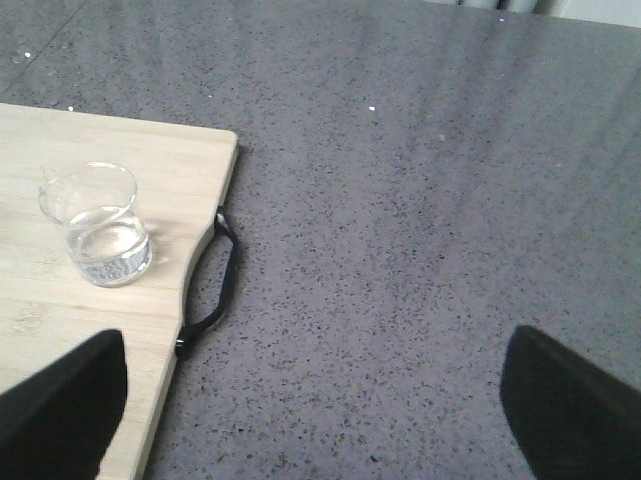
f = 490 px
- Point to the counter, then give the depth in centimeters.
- <422, 199>, 39.5 cm
